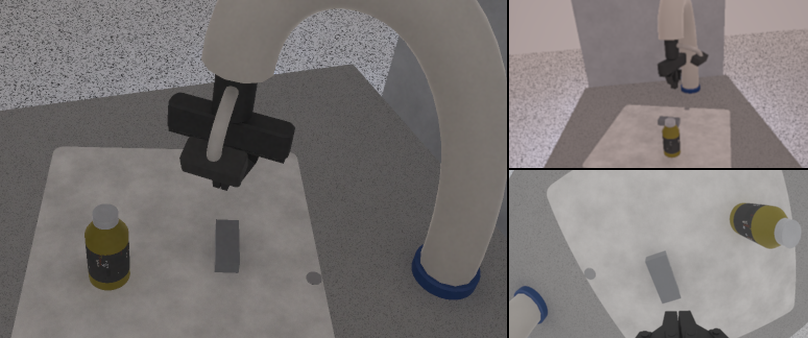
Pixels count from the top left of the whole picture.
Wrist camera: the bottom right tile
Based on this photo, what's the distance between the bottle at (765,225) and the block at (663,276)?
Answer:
Approximately 15.6 cm.
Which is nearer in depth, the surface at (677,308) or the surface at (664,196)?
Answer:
The surface at (664,196) is closer.
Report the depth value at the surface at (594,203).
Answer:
23.5 cm from the camera.
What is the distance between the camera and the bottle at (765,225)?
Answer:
It's roughly 15.6 cm from the lens.
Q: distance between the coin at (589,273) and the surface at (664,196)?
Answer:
They're about 17.2 cm apart.
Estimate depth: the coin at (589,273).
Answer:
Roughly 26.8 cm.
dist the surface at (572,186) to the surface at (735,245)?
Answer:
Around 27.4 cm.
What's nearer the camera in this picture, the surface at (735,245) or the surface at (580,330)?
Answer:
The surface at (735,245) is the nearer one.
